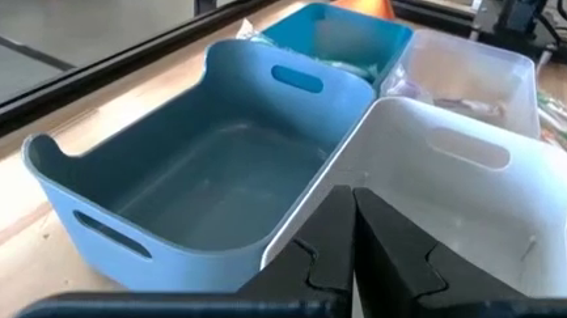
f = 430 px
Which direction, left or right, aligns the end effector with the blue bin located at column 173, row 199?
left
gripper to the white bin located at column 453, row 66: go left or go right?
right
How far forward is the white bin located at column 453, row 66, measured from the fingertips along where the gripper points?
39.2 cm
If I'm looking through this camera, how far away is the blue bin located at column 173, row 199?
30.2 cm
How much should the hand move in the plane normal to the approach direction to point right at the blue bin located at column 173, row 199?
left 10.9 cm, down 8.8 cm
